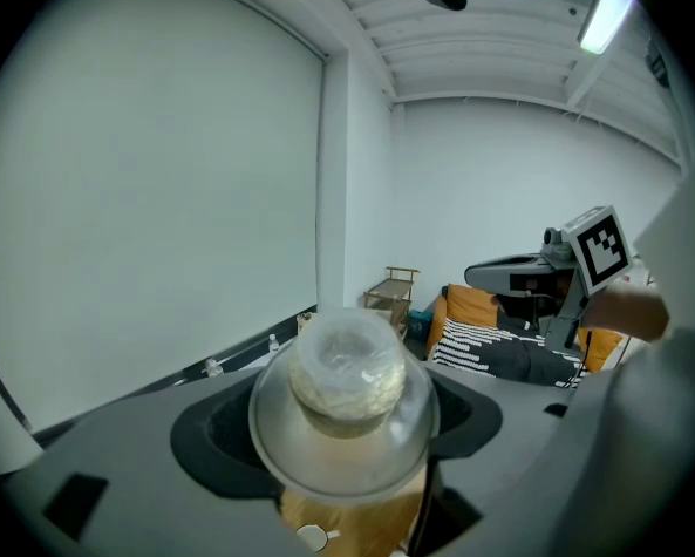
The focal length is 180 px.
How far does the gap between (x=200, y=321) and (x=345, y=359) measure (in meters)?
0.82

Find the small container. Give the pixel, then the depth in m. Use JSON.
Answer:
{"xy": [345, 387], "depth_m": 0.056}

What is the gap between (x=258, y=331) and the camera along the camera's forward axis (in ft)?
2.85

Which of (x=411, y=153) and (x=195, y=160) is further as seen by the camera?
(x=411, y=153)

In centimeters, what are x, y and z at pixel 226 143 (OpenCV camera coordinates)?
(-51.3, -58.4, 56.3)

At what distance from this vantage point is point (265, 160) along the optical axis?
0.75m

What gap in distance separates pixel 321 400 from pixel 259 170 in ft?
3.23

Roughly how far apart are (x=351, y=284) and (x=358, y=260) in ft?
0.61

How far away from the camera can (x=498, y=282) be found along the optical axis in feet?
0.58

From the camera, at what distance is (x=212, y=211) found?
0.59 meters

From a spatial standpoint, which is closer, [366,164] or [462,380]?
[462,380]

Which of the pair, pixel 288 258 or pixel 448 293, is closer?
pixel 288 258

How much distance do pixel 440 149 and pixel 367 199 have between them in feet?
3.87

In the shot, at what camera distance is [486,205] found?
1.48 m

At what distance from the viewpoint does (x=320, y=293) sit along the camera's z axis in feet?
4.32

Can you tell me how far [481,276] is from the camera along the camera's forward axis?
0.659 feet

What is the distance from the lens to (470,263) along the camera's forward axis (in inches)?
65.83

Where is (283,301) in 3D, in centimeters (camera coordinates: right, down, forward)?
(-38.4, 13.9, 101.2)
